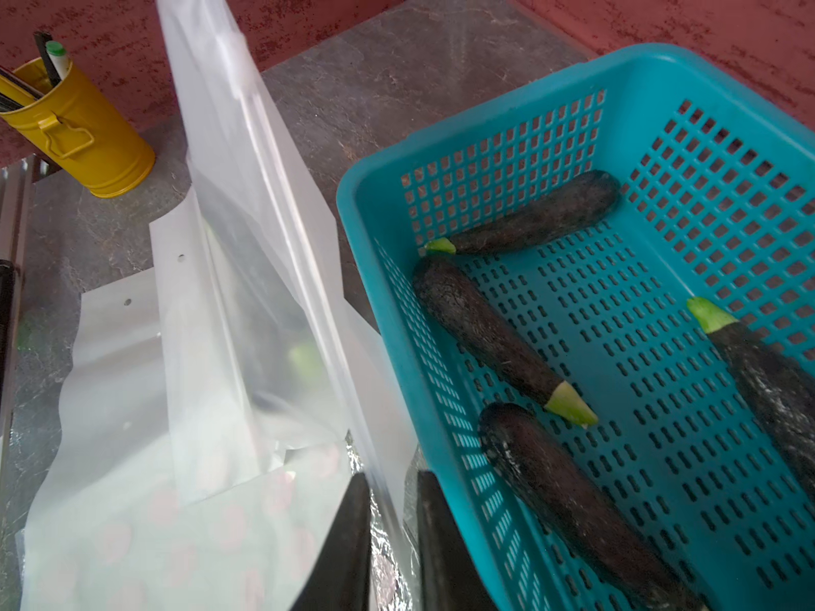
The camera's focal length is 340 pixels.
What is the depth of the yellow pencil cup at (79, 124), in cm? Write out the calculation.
True span ≈ 8.5 cm
Edge pixels: (51, 158), (103, 96)
Span in the image = √((103 - 51)² + (158 - 96)²) = 81 px
Depth = focal length × true span / span in the image = 340 × 8.5 / 81 = 35.7 cm
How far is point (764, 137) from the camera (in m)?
0.20
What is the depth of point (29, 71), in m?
0.38
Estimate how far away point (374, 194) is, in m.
0.25
